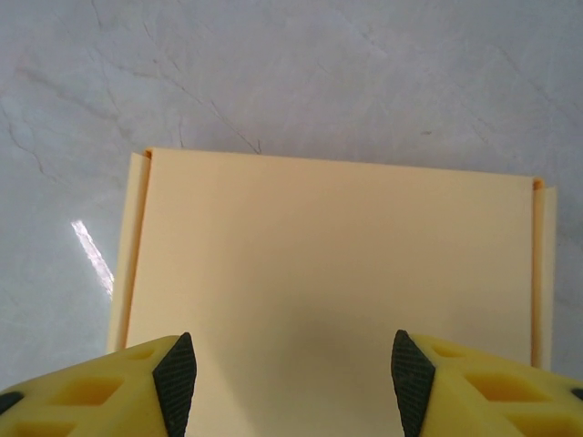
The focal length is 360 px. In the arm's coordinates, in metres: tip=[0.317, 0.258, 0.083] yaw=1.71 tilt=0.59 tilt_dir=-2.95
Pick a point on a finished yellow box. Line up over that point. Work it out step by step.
Finished yellow box: at (292, 264)
Spot straight below the gripper: (295, 332)
Offset right in the picture: about -0.001 m
Offset up in the picture: about 0.023 m
Picture right, in the arm's axes = (cos(yaw), sin(yaw)) = (cos(1.71), sin(1.71)) = (-0.139, 0.990)
Picture up, in the arm's axes = (-sin(yaw), cos(yaw)) = (-0.990, -0.139)
Move = offset right * picture right + offset up * picture up = -0.001 * (-0.139, 0.990) + 0.023 * (-0.990, -0.139) = (-0.023, -0.004) m
Target = tip + move = (0.317, 0.258) + (-0.023, -0.004) = (0.294, 0.254) m
Length of the move = sqrt((-0.023)^2 + (-0.004)^2) = 0.023 m
Already lined up (within 0.02 m)? 0.023 >= 0.02, so no
